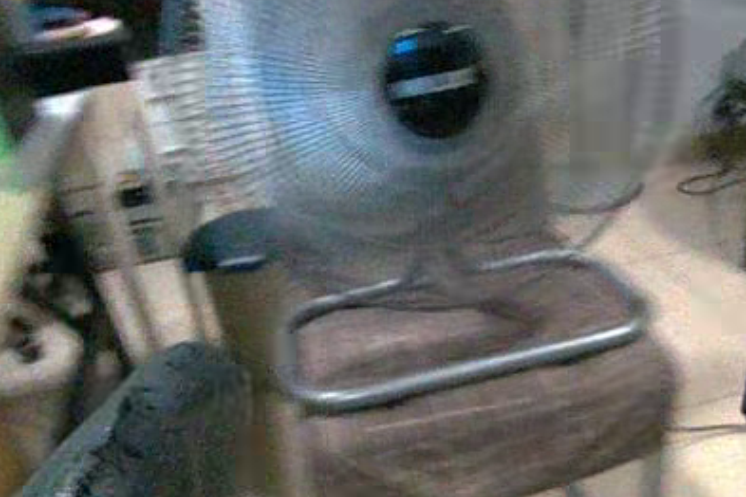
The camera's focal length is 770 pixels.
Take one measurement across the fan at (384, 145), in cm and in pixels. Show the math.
True span ≈ 44.1 cm
Endpoints: (200, 145), (661, 145)
Apparent span = 661 - 200 = 461 px
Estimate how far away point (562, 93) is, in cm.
68.3
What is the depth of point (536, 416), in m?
0.74
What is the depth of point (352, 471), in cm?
74.2
